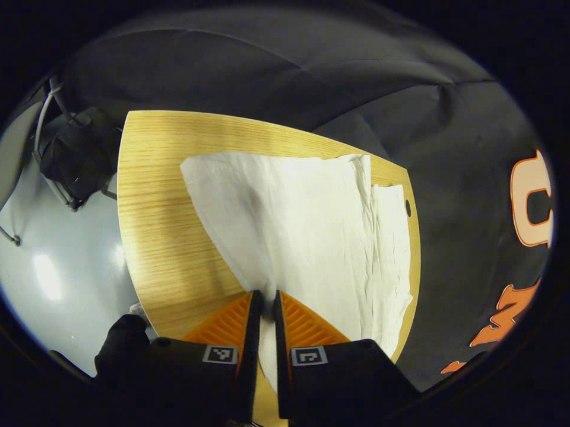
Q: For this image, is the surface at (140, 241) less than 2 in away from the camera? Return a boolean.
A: false
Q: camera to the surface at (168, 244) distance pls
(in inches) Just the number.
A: 4.4
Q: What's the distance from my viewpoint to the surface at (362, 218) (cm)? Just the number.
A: 26.4
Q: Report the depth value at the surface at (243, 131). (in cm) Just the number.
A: 16.7
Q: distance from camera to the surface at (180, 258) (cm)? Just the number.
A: 11.5
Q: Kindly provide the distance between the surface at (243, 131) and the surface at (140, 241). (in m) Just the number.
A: 0.143
